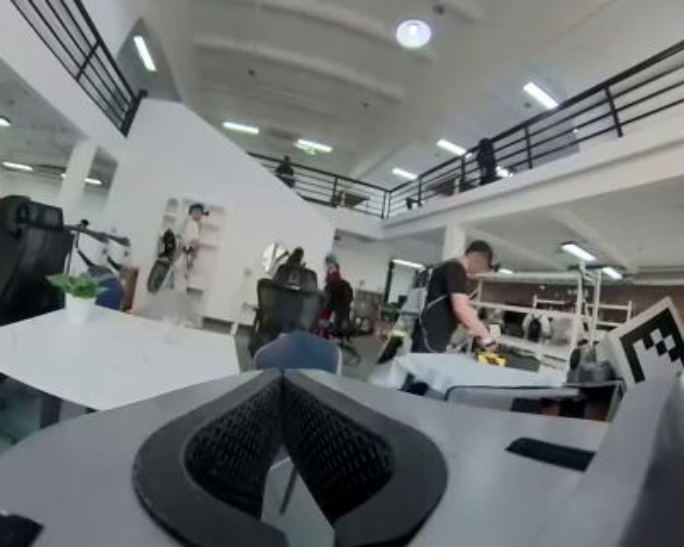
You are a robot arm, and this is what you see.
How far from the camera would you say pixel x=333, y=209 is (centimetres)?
571.1 centimetres from the camera.

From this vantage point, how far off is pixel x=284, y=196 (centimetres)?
It's roughly 396.4 centimetres from the lens.

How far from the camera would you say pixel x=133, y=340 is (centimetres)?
Around 64.8 centimetres.

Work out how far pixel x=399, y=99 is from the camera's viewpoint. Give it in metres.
Close to 5.725 metres.

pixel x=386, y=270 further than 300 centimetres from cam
yes

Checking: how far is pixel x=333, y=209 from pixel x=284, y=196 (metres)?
It comes to 1.906 metres.

